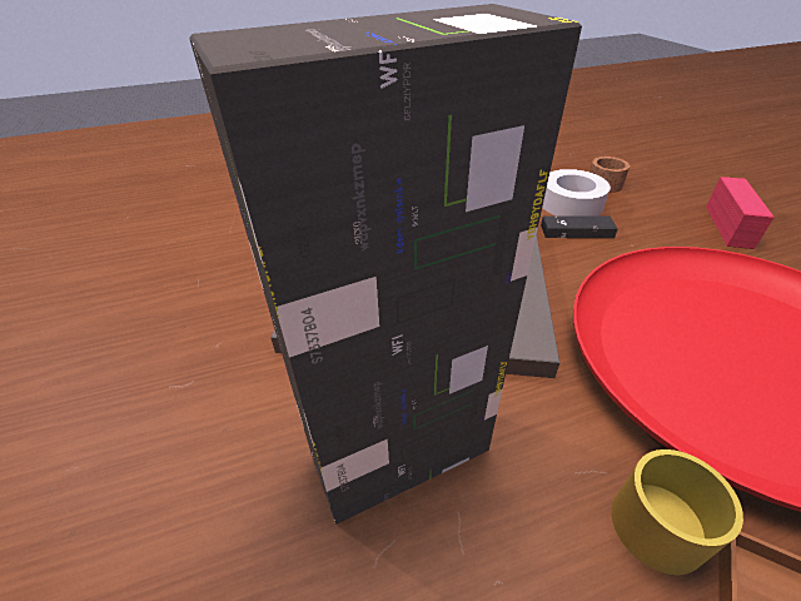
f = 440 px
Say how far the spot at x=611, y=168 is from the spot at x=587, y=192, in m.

0.073 m.

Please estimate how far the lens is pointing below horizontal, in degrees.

41°.

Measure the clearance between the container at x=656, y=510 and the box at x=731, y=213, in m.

0.222 m.

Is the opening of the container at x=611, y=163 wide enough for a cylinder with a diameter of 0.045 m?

No.

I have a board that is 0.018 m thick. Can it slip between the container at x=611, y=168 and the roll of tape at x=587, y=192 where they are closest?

No.

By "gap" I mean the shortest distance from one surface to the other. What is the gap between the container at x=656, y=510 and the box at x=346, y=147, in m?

0.054 m.

